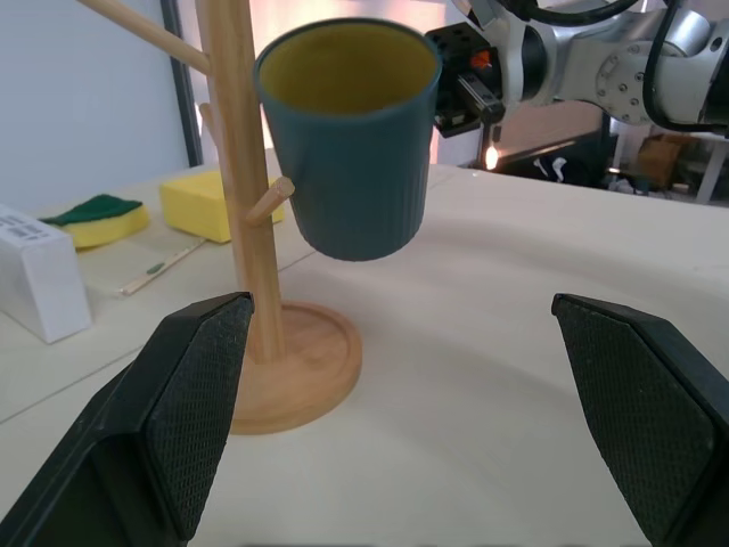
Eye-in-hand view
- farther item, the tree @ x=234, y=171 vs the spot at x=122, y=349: The spot at x=122, y=349
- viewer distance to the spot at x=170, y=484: 0.06 m
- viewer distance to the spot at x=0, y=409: 0.28 m
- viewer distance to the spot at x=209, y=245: 0.49 m
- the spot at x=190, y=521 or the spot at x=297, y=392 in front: The spot at x=190, y=521
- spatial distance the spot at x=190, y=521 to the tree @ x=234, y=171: 0.20 m
